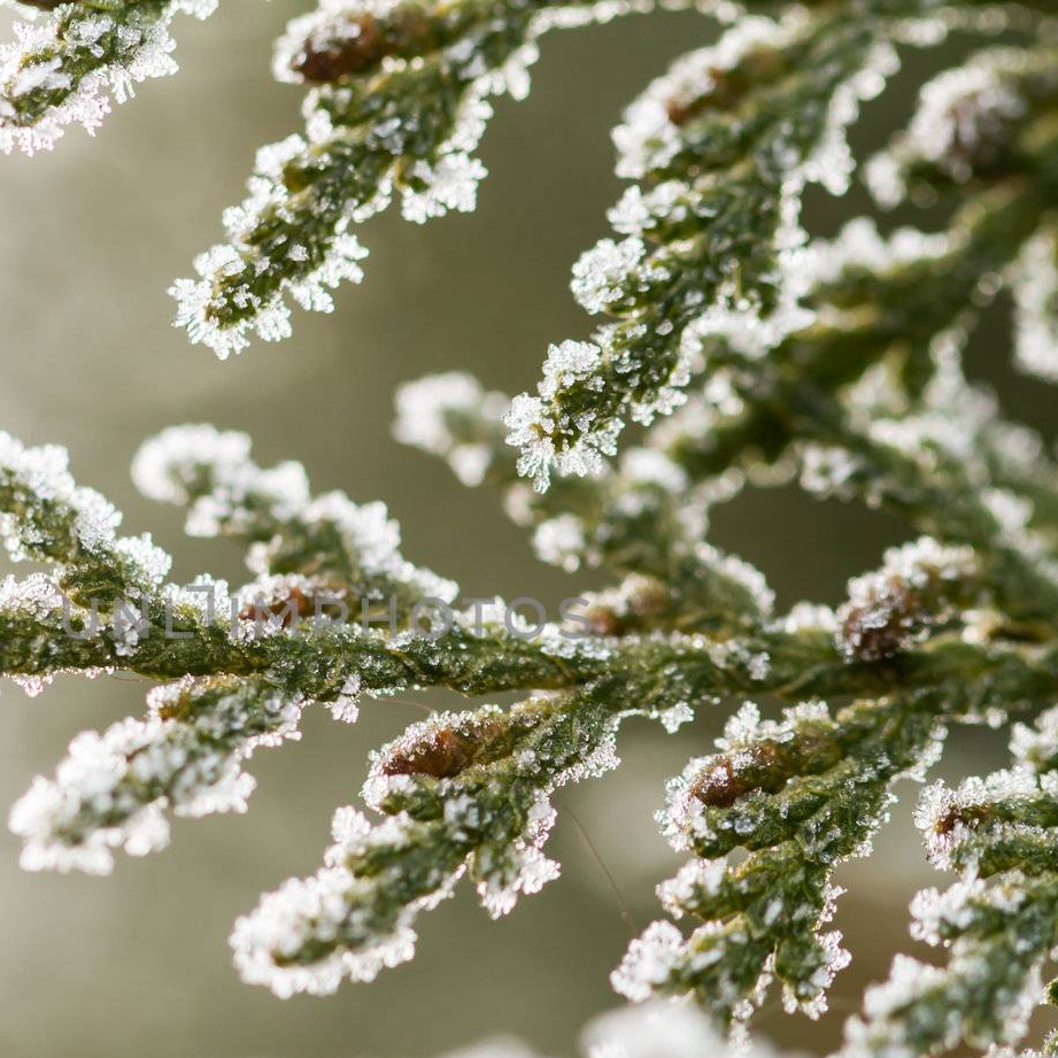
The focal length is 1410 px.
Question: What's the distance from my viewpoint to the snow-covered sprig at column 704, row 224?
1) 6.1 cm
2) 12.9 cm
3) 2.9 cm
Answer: 1)

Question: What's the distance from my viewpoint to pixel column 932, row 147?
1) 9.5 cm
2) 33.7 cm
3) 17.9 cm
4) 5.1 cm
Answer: 4)

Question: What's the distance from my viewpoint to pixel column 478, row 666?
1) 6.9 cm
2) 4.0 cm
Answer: 1)

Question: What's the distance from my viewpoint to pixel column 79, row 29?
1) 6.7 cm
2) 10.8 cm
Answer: 1)

